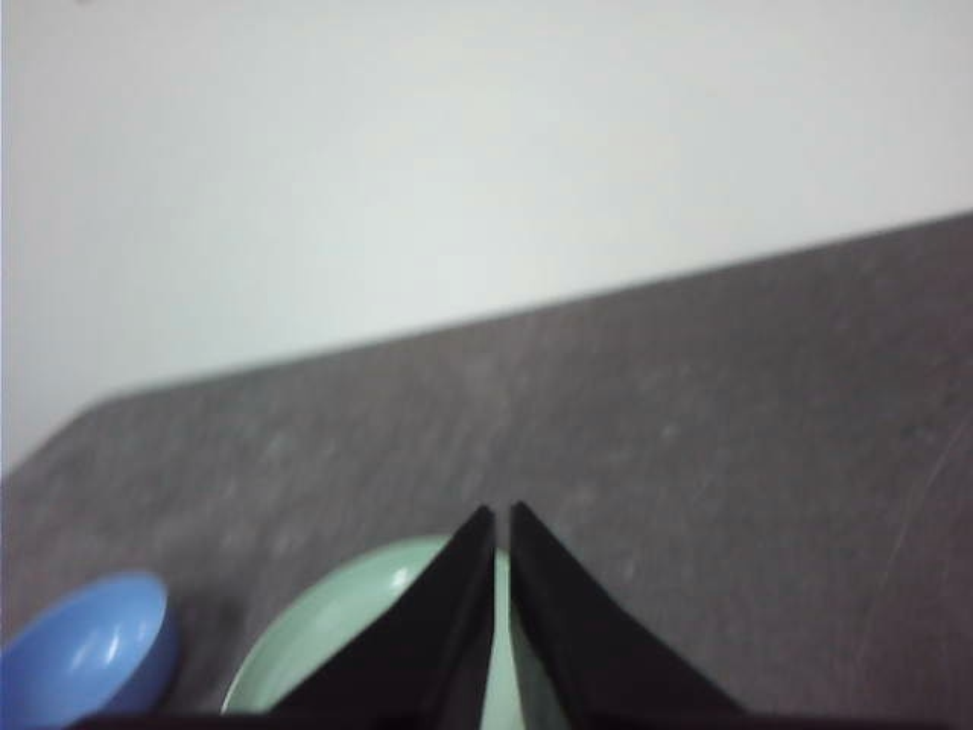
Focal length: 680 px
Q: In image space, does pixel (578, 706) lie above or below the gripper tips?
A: Below.
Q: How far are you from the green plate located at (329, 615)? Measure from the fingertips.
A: About 15.1 in.
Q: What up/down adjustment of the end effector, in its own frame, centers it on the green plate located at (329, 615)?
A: 9.9 in down.
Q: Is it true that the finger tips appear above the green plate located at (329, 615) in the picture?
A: Yes.
